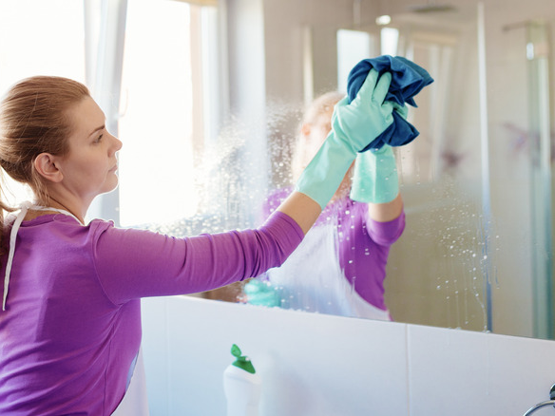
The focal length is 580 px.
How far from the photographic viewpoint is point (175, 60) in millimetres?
1361

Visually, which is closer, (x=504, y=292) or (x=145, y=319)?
(x=504, y=292)

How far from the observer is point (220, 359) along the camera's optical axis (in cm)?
135

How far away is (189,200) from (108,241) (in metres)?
0.55

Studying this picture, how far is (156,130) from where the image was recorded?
4.60ft

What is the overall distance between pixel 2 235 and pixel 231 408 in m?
0.61

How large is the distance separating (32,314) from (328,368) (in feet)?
1.93

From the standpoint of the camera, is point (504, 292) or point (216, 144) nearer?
point (504, 292)

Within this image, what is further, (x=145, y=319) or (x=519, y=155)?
(x=145, y=319)

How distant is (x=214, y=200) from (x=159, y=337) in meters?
0.40

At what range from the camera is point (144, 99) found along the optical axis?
1.42 meters

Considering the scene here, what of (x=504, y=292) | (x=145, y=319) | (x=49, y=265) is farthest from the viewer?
(x=145, y=319)

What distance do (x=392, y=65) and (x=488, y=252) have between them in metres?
0.36

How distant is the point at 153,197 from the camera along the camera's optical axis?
1.42m

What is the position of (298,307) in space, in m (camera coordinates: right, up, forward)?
(0.05, -0.21, 1.22)

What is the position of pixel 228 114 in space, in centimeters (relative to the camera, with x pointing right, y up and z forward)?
(-11, 21, 128)

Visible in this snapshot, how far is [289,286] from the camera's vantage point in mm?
1235

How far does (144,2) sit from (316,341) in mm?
898

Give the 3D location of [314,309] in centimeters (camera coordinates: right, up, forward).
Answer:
(8, -21, 120)

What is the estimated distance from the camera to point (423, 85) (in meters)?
0.99

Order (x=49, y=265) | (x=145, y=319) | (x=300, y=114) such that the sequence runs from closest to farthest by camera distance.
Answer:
(x=49, y=265) < (x=300, y=114) < (x=145, y=319)

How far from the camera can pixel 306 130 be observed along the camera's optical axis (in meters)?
1.16

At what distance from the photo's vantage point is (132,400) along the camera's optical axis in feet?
3.36
